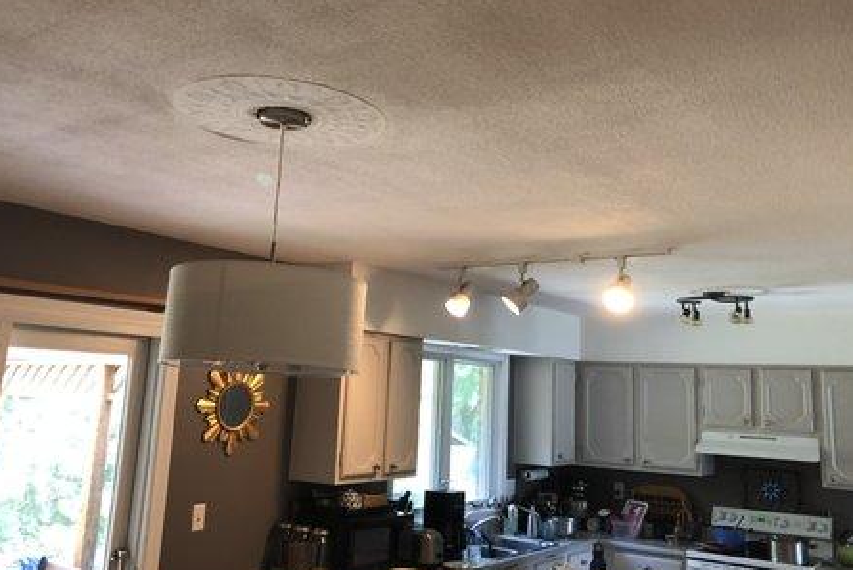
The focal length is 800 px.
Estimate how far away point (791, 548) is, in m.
5.281
